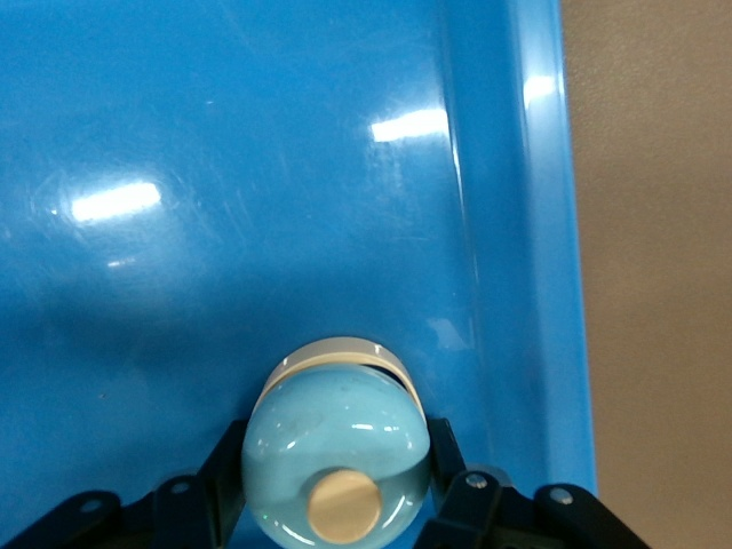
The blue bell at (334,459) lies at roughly 12 cm from the camera.
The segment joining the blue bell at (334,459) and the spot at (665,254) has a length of 13 cm.
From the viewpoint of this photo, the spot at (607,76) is 15 cm away.
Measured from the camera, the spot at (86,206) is 14 cm away.
